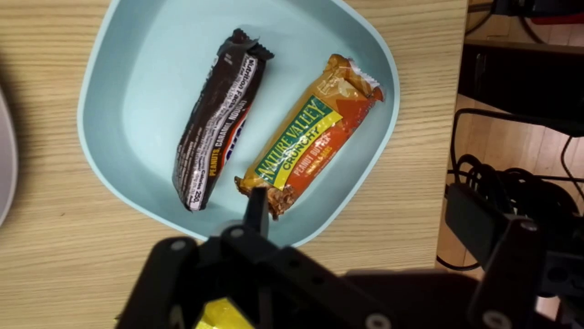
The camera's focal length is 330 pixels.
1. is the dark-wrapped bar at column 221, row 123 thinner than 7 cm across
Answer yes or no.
Yes.
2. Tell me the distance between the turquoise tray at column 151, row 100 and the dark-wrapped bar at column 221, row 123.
About 6.2 cm.
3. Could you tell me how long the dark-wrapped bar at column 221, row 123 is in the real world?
About 11.9 cm.
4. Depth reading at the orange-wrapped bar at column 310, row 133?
About 21.9 cm.
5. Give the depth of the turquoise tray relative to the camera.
About 23.6 cm.
